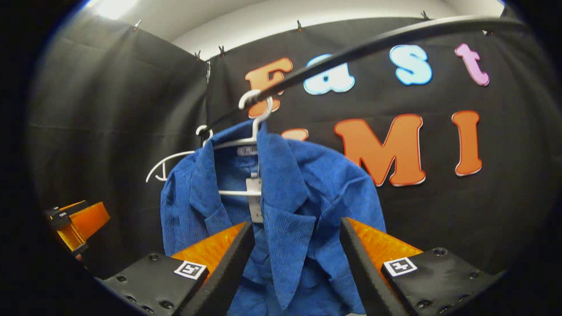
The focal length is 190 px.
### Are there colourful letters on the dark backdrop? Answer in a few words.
Yes, there are

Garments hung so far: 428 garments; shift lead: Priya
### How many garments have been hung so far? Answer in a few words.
428 garments

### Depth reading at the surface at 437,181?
0.512 m

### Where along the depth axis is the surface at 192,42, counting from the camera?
1.676 m

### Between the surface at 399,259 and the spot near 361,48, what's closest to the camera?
the surface at 399,259

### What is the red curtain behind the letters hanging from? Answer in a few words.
The curtain is black, hung from clips

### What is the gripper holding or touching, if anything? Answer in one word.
Nothing

